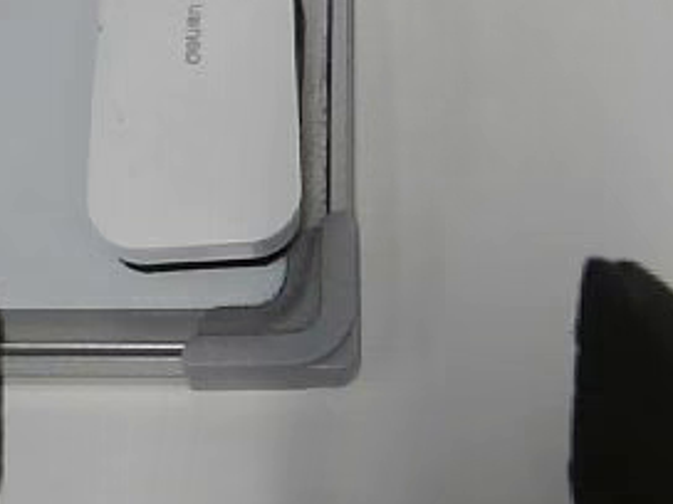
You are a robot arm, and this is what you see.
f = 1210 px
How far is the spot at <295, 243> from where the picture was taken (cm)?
Roughly 35.9 cm.
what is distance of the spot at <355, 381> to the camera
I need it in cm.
It's about 35.2 cm away.
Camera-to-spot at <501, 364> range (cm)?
35.3 cm.
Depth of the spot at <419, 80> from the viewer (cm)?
Around 40.0 cm.
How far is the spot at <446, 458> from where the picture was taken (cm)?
The spot at <446, 458> sits about 34.1 cm away.
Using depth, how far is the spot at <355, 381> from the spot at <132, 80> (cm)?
Close to 10.9 cm.
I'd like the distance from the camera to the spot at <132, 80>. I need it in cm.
35.5 cm, roughly.
